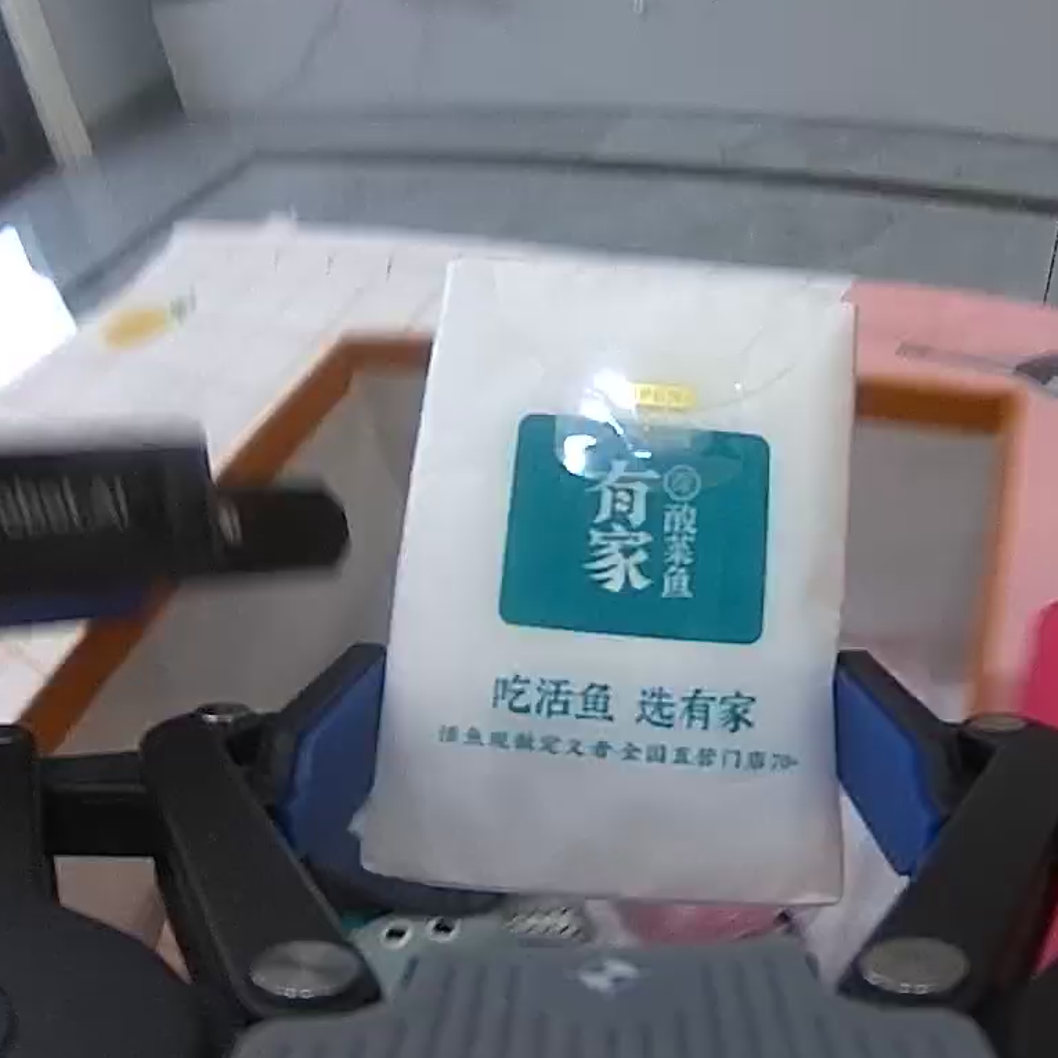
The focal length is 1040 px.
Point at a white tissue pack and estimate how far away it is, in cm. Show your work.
Pixel: (617, 599)
Edge pixels: (399, 568), (842, 593)
Span in the image = √((842 - 399)² + (593 - 568)²) = 444 px
Real span ≈ 6.0 cm
Depth = focal length · real span / span in the image = 1040 · 6.0 / 444 = 14.1 cm
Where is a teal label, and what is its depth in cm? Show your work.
Pixel: (641, 530)
Edge pixels: (508, 517), (767, 541)
Span in the image = √((767 - 508)² + (541 - 517)²) = 260 px
Real span ≈ 3.5 cm
Depth = focal length · real span / span in the image = 1040 · 3.5 / 260 = 14.0 cm
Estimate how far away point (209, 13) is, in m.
2.069
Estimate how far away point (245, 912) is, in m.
0.067
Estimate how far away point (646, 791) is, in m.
0.127
